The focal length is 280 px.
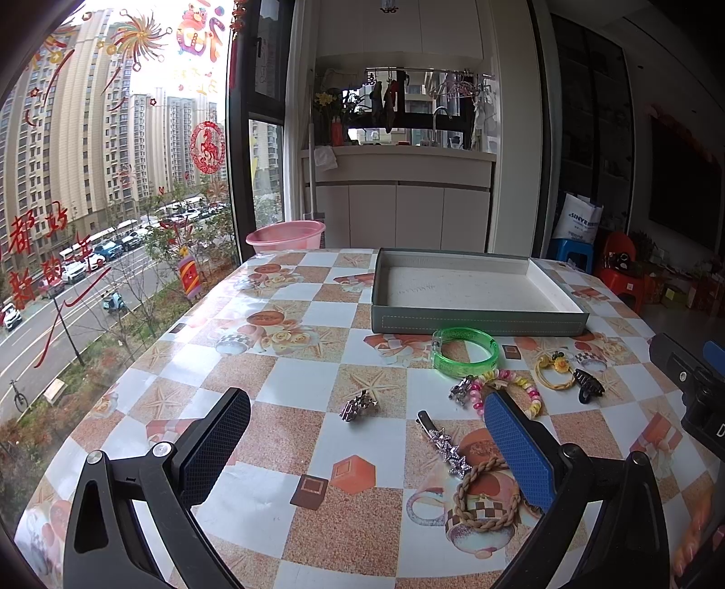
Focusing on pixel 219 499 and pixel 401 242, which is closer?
pixel 219 499

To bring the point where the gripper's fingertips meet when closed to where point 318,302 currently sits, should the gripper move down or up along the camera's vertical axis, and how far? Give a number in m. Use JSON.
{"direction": "up", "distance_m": 0.045}

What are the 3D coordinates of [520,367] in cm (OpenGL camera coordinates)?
(16.2, -6.0, -25.6)

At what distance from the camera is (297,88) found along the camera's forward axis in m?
1.276

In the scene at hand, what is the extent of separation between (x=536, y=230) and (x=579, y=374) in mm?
1529

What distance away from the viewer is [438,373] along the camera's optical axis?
258mm

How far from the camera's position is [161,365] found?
255mm

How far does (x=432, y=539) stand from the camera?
12.1 cm

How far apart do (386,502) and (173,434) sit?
181 mm

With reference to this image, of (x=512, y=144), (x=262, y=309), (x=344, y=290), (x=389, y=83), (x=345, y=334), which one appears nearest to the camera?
(x=345, y=334)

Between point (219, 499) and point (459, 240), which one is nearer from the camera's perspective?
point (219, 499)

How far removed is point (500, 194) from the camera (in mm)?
1348

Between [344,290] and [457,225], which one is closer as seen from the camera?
[344,290]

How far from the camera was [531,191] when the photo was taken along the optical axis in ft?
4.256

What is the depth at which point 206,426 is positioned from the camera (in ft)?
0.245

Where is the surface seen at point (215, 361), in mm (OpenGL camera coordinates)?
(-164, -56, -270)

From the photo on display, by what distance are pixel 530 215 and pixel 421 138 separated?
3.311 ft

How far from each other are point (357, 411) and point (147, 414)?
204 mm

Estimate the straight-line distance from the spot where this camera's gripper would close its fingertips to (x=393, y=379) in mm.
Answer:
127

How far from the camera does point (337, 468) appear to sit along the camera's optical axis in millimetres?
171

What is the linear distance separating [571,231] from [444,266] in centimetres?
151.3

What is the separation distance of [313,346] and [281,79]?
6.220 ft

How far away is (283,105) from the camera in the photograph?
135.4 cm

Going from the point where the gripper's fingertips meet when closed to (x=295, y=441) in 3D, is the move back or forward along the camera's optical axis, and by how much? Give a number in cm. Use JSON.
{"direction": "forward", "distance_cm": 5.9}

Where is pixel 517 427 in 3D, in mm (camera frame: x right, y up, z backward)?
(51, -40, -78)

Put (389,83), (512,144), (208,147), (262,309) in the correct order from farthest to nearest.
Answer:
1. (389,83)
2. (512,144)
3. (208,147)
4. (262,309)

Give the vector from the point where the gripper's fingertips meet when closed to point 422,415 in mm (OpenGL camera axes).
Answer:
(43, -46, -69)
